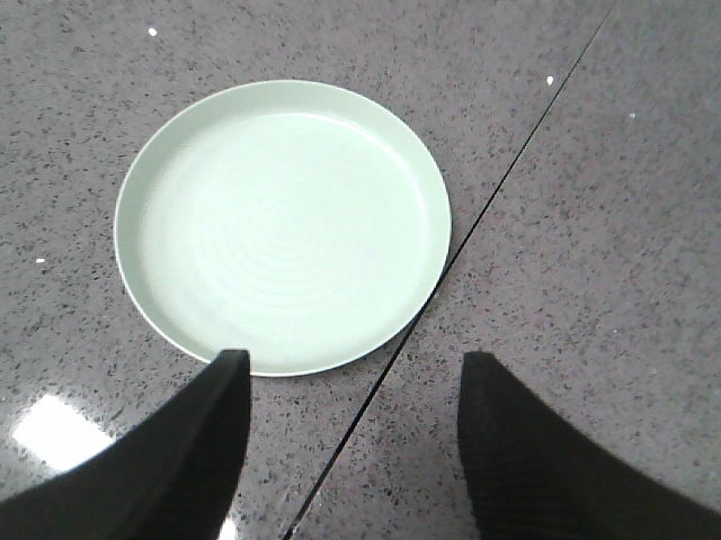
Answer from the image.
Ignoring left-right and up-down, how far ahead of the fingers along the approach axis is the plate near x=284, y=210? ~22.3 cm.
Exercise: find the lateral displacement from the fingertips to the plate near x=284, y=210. Left 4.3 cm.
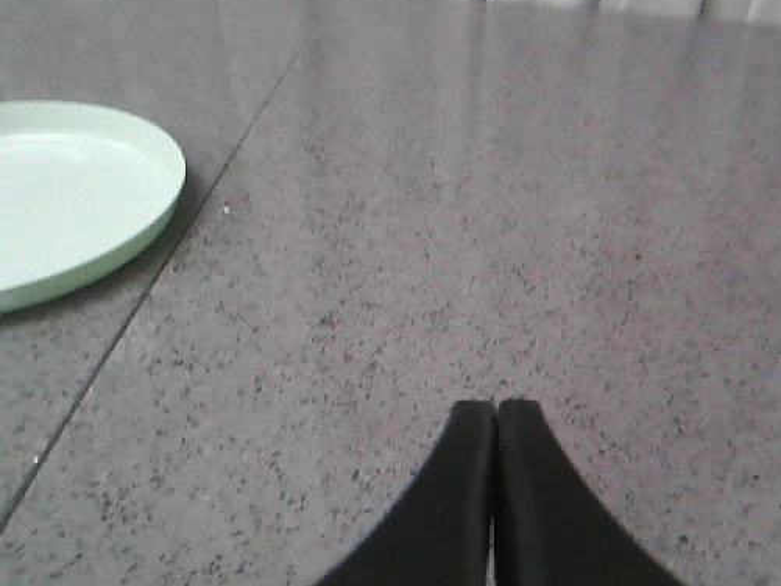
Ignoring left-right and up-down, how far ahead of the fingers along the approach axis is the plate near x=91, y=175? ~32.3 cm.
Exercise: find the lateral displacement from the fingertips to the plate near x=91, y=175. Left 22.3 cm.
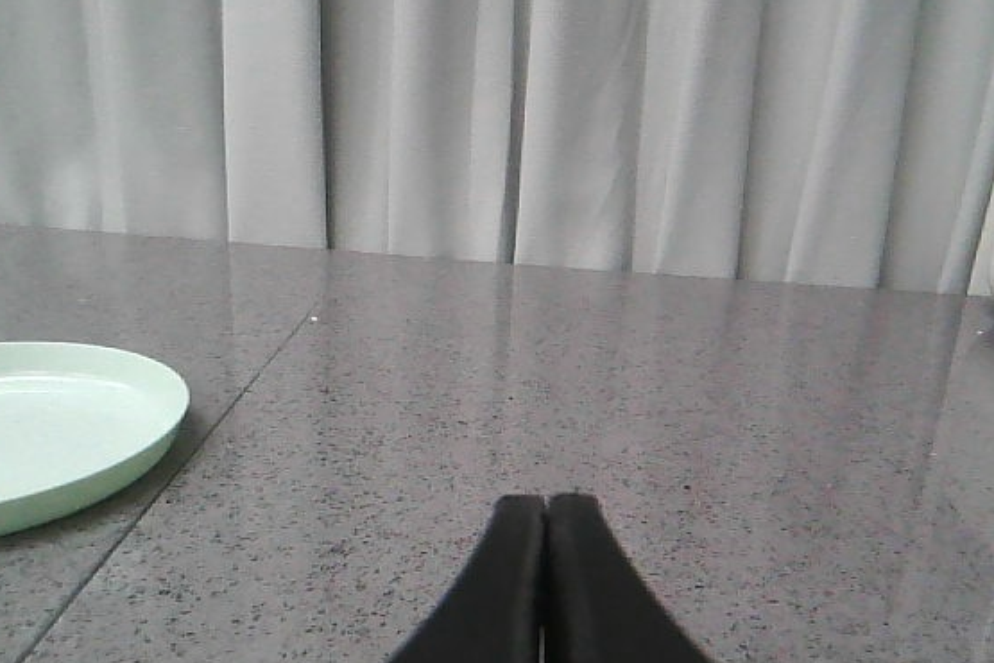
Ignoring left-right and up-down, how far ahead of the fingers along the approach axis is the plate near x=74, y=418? ~30.6 cm.
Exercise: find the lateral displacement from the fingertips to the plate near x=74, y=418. Left 23.6 cm.
